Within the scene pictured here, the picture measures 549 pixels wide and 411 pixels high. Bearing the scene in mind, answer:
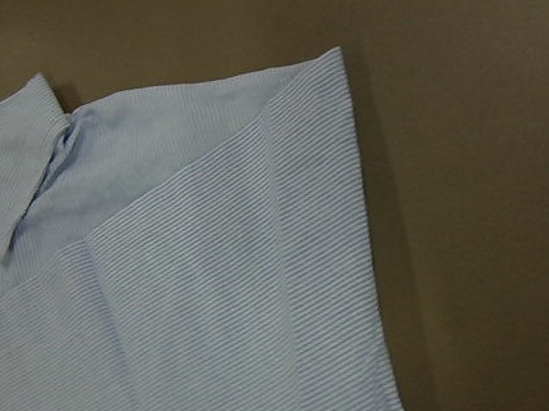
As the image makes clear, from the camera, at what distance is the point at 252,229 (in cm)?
32.6

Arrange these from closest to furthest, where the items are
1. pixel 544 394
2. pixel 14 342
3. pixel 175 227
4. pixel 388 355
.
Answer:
pixel 544 394, pixel 388 355, pixel 175 227, pixel 14 342

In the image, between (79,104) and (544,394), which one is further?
(79,104)

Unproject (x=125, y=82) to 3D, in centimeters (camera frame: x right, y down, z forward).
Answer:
(-9.5, -7.8, 39.0)

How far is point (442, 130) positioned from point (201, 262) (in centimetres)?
15.0

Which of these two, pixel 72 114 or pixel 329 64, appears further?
pixel 72 114

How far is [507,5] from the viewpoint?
292 mm

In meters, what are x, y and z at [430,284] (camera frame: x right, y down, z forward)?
(0.076, 0.039, 0.284)

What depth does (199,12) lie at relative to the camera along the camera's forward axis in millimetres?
373

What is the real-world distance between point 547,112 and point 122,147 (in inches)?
9.68

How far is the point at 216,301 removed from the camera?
329mm

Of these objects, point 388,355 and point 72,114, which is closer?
point 388,355

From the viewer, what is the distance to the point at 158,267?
351mm

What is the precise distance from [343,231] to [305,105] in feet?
0.243

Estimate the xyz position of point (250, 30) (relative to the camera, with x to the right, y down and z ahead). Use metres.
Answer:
(-0.014, -0.103, 0.355)

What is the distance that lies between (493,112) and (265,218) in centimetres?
12.9

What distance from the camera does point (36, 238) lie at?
0.397 metres

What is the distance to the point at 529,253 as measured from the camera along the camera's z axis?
26.8 cm

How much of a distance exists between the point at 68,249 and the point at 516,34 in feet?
0.945

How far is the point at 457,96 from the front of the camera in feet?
0.967

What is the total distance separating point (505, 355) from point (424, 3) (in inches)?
7.20

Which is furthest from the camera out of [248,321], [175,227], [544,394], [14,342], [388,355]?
[14,342]

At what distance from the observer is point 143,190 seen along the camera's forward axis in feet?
1.202
